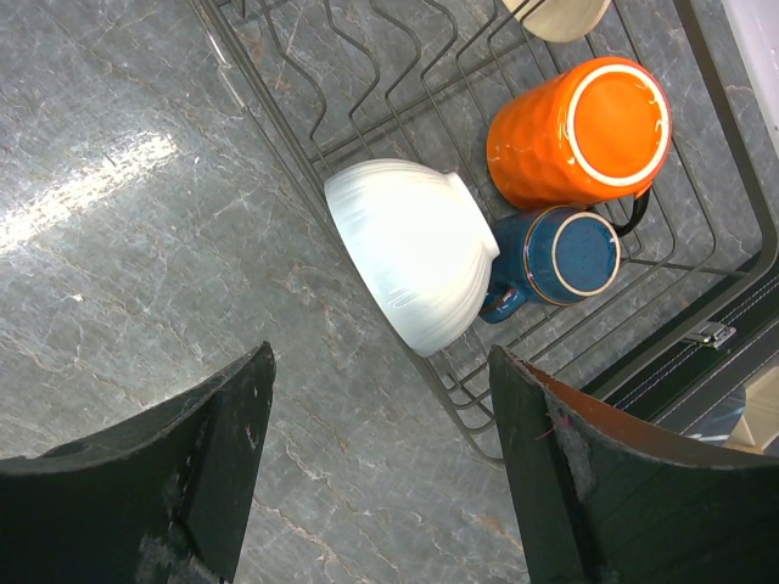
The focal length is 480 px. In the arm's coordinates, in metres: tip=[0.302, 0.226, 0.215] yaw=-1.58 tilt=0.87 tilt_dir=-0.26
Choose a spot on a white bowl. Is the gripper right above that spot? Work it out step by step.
White bowl: pixel (415, 231)
Where the gripper would land: (305, 313)
Error right in the picture ≈ 0.039 m
Error up in the picture ≈ 0.047 m
Picture right, in the arm's axes = (cos(yaw), sin(yaw)) = (cos(-1.58), sin(-1.58)) = (-0.009, -1.000)
Picture up, in the arm's axes = (-sin(yaw), cos(yaw)) = (1.000, -0.009)
Move = error right × picture right + error up × picture up = 0.039 × (-0.009, -1.000) + 0.047 × (1.000, -0.009) = (0.047, -0.039) m
Goal = tip + move = (0.302, 0.226) + (0.047, -0.039) = (0.349, 0.187) m
Distance to move = √(0.047² + (-0.039)²) = 0.061 m
Lined up (within 0.02 m)? 0.061 ≥ 0.02, so no
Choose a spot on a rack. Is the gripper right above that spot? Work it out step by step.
Rack: pixel (345, 84)
Where the gripper would land: (305, 313)
Error right in the picture ≈ 0.029 m
Error up in the picture ≈ 0.163 m
Picture right, in the arm's axes = (cos(yaw), sin(yaw)) = (cos(-1.58), sin(-1.58)) = (-0.009, -1.000)
Picture up, in the arm's axes = (-sin(yaw), cos(yaw)) = (1.000, -0.009)
Move = error right × picture right + error up × picture up = 0.029 × (-0.009, -1.000) + 0.163 × (1.000, -0.009) = (0.163, -0.030) m
Goal = tip + move = (0.302, 0.226) + (0.163, -0.030) = (0.465, 0.196) m
Distance to move = √(0.163² + (-0.030)²) = 0.166 m
Lined up (within 0.02 m)? 0.166 ≥ 0.02, so no
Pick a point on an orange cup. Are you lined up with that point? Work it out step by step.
Orange cup: pixel (582, 139)
Where the gripper would land: (305, 313)
Error right in the picture ≈ 0.146 m
Error up in the picture ≈ 0.104 m
Picture right, in the arm's axes = (cos(yaw), sin(yaw)) = (cos(-1.58), sin(-1.58)) = (-0.009, -1.000)
Picture up, in the arm's axes = (-sin(yaw), cos(yaw)) = (1.000, -0.009)
Move = error right × picture right + error up × picture up = 0.146 × (-0.009, -1.000) + 0.104 × (1.000, -0.009) = (0.103, -0.147) m
Goal = tip + move = (0.302, 0.226) + (0.103, -0.147) = (0.405, 0.079) m
Distance to move = √(0.103² + (-0.147)²) = 0.179 m
Lined up (within 0.02 m)? 0.179 ≥ 0.02, so no
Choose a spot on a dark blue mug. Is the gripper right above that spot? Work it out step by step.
Dark blue mug: pixel (558, 258)
Where the gripper would land: (305, 313)
Error right in the picture ≈ 0.136 m
Error up in the picture ≈ 0.036 m
Picture right, in the arm's axes = (cos(yaw), sin(yaw)) = (cos(-1.58), sin(-1.58)) = (-0.009, -1.000)
Picture up, in the arm's axes = (-sin(yaw), cos(yaw)) = (1.000, -0.009)
Move = error right × picture right + error up × picture up = 0.136 × (-0.009, -1.000) + 0.036 × (1.000, -0.009) = (0.035, -0.136) m
Goal = tip + move = (0.302, 0.226) + (0.035, -0.136) = (0.337, 0.090) m
Distance to move = √(0.035² + (-0.136)²) = 0.140 m
Lined up (within 0.02 m)? 0.140 ≥ 0.02, so no
